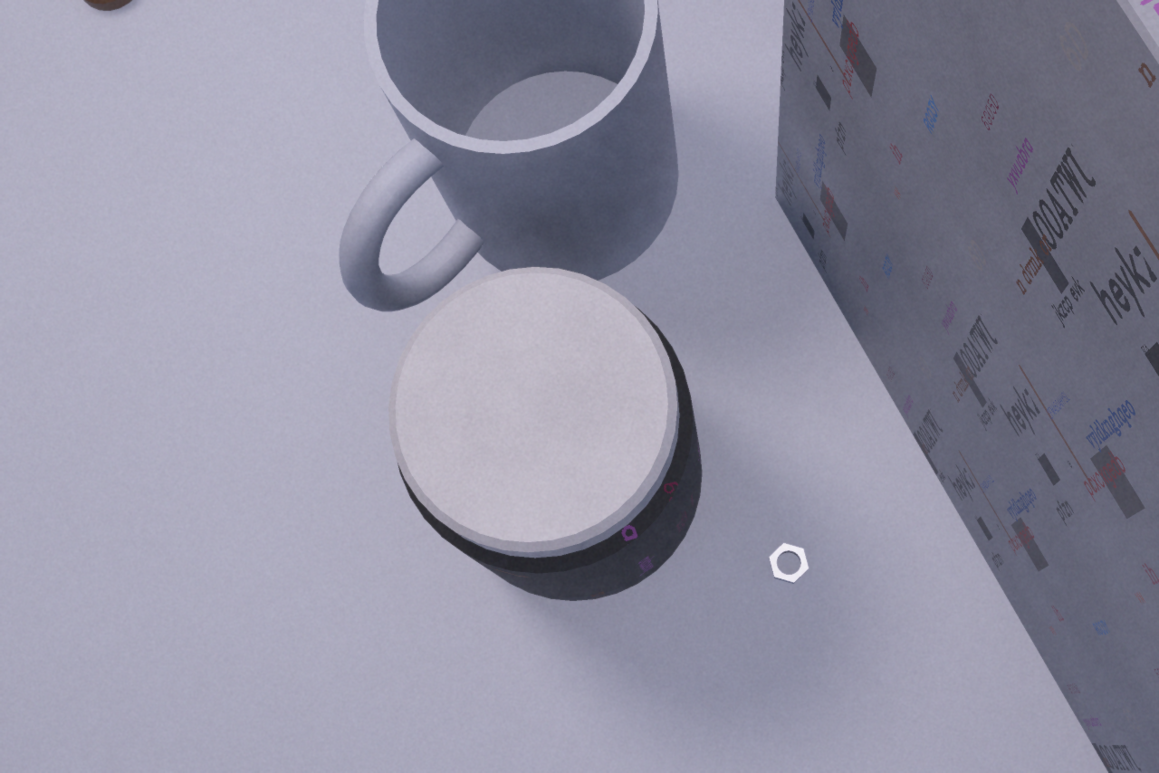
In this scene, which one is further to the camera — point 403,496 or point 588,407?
point 403,496

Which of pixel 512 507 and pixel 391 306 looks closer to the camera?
pixel 512 507

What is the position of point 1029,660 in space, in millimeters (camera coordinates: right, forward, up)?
(122, 442, -74)

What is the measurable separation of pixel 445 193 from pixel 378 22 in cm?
5.9

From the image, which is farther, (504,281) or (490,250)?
(490,250)

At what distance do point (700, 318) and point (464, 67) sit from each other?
98 millimetres

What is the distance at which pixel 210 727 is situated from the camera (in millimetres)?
461

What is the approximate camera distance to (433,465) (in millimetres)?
366

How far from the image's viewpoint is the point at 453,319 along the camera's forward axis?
373 millimetres

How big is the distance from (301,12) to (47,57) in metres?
0.082

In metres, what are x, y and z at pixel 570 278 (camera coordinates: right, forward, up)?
(-0.002, 0.372, 0.025)

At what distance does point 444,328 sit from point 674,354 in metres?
0.055

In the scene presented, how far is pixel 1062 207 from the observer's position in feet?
0.820

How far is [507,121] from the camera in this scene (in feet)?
1.596

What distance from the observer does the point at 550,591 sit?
0.427 metres

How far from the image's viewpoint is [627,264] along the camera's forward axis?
0.477m

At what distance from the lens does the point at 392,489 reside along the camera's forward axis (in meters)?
0.470
